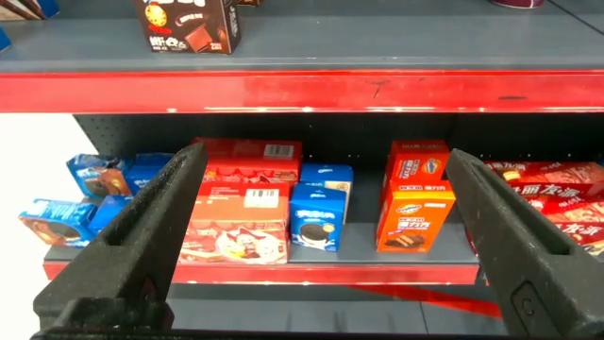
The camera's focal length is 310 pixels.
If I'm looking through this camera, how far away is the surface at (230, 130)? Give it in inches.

Approximately 29.8 inches.

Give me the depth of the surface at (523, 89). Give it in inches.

Approximately 11.5 inches.

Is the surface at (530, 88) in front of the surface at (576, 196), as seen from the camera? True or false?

True.

